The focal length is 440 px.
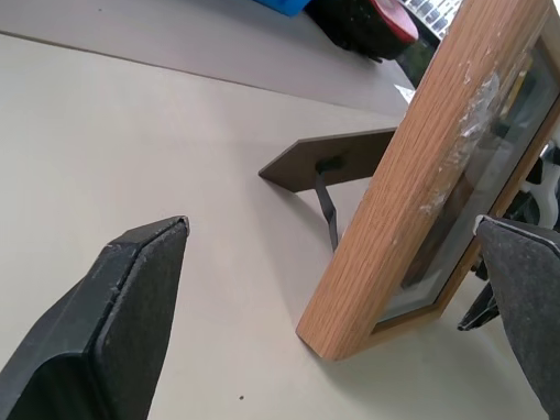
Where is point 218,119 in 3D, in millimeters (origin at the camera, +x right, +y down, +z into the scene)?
(-38, -57, 272)

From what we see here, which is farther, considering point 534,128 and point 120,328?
point 534,128

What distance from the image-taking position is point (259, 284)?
0.207m

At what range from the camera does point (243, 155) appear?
265 mm

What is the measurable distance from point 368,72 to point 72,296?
23.00 inches

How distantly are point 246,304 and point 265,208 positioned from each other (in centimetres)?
6.8

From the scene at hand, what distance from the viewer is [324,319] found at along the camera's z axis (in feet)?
0.644

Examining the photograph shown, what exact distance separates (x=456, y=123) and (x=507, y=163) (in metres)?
0.106

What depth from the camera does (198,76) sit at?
0.947 ft

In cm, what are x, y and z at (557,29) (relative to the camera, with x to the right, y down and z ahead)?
(12.7, -8.3, 19.1)

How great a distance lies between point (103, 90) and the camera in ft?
0.724

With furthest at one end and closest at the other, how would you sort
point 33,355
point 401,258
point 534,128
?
point 534,128 > point 401,258 > point 33,355

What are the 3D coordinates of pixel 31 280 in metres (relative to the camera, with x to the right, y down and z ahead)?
(-0.080, 0.023, 0.142)

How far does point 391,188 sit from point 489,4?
7.7 cm

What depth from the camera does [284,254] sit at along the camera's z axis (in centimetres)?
23.3

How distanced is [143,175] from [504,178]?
20.4 centimetres

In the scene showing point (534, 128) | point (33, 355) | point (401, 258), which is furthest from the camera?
point (534, 128)

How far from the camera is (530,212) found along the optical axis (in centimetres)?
28.9

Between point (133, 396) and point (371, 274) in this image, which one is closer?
point (133, 396)

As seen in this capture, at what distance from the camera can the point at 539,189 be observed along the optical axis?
11.15 inches

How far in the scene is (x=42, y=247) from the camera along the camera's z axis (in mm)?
151

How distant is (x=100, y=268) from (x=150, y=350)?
18 mm
